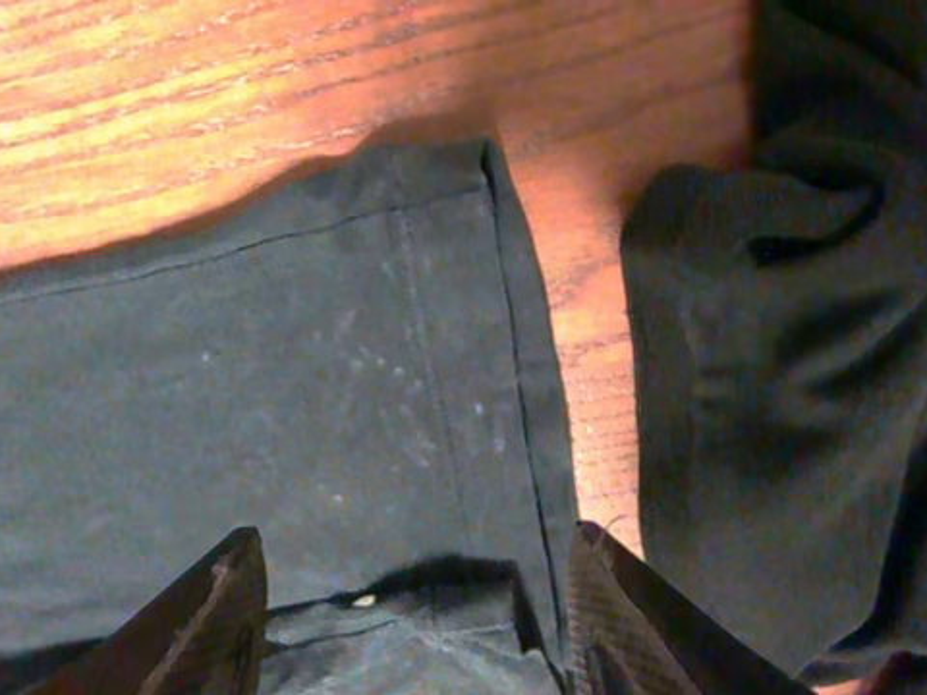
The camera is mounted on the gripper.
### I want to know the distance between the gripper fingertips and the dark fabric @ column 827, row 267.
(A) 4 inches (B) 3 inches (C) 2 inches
(A) 4 inches

